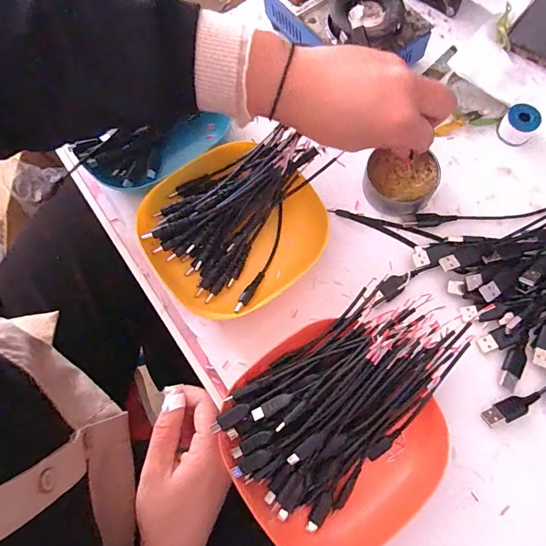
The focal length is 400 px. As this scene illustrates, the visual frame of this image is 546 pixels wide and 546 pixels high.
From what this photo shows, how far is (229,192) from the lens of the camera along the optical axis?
33.6cm

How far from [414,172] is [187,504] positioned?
1.040 feet

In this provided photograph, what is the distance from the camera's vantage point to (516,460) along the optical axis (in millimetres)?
287

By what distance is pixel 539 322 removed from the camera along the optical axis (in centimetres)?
30.0

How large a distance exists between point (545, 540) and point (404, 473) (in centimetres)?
10.8

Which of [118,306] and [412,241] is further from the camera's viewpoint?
[118,306]

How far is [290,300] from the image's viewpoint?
0.339m

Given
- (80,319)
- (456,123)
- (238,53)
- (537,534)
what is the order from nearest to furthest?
(238,53) → (537,534) → (456,123) → (80,319)

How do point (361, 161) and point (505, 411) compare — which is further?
point (361, 161)

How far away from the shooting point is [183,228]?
0.336m

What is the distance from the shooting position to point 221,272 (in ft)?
1.102

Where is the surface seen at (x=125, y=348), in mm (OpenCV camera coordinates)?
(-193, 99, 561)

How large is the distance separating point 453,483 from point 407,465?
1.58 inches

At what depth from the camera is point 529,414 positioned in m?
0.291

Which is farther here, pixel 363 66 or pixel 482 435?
pixel 482 435

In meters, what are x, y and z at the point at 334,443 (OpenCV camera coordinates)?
(0.043, 0.117, 0.280)

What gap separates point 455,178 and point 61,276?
47.8 cm

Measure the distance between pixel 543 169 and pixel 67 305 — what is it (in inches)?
22.19

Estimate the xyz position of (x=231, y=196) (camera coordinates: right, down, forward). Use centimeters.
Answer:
(-3.4, -6.4, 33.5)

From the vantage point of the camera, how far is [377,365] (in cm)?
27.8

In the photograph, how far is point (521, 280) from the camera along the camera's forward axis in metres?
0.302

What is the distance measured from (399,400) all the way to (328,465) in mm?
66

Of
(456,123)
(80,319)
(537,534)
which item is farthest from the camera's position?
(80,319)
